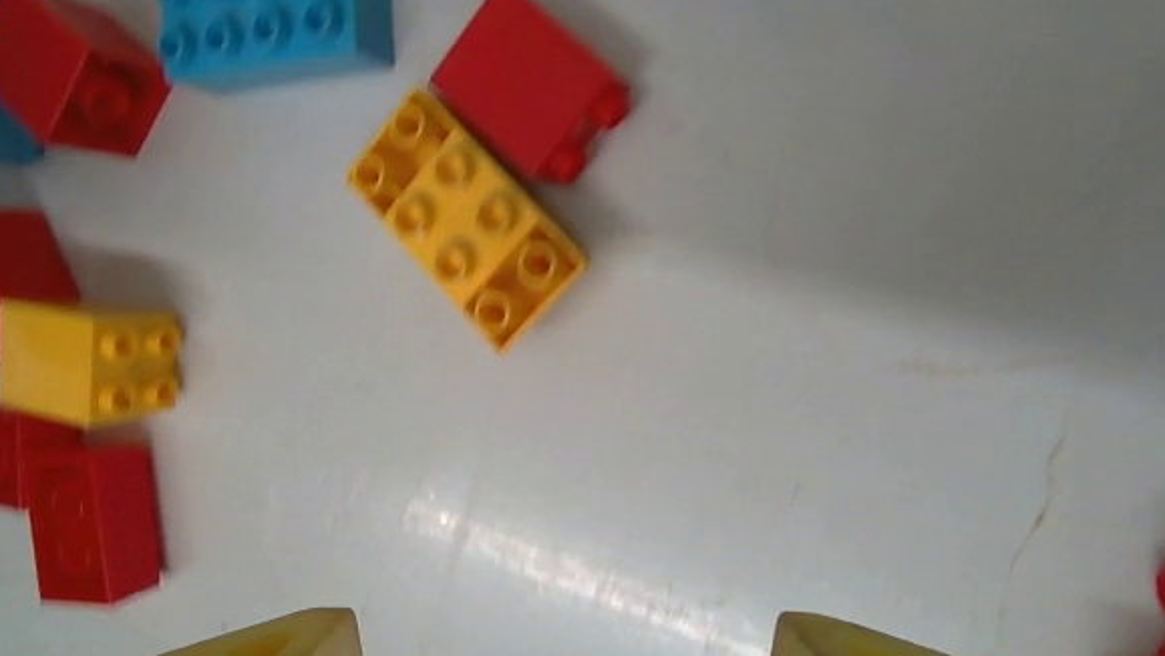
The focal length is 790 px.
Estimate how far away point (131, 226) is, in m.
0.26
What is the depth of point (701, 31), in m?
0.19
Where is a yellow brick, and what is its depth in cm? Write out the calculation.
Pixel: (465, 242)
Edge pixels: (416, 258), (508, 174)
Apparent span = √((508 − 416)² + (258 − 174)²) = 125 px
True span ≈ 3.1 cm
Depth = focal length × true span / apparent span = 790 × 3.1 / 125 = 19.6 cm
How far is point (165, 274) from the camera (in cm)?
25.2
